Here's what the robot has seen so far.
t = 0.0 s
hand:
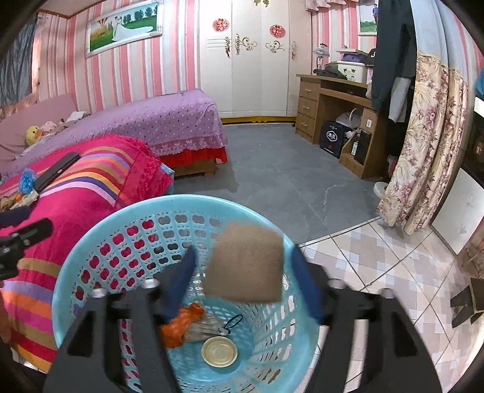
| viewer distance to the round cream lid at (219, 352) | 0.8 ft |
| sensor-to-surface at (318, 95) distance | 4.9 ft |
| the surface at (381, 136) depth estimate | 3.4 ft |
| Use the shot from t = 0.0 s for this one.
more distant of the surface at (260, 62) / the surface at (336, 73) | the surface at (260, 62) |
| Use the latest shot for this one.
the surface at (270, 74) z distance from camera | 6.7 ft |
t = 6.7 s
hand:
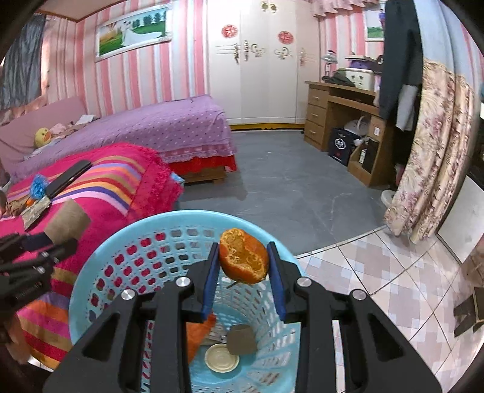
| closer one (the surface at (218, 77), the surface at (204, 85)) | the surface at (218, 77) |
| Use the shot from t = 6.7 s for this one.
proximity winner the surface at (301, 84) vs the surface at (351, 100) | the surface at (351, 100) |
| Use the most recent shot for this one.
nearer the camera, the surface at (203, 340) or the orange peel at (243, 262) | the orange peel at (243, 262) |
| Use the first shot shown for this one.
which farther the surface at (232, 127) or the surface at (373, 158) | the surface at (232, 127) |
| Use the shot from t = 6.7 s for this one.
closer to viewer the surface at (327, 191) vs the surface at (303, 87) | the surface at (327, 191) |
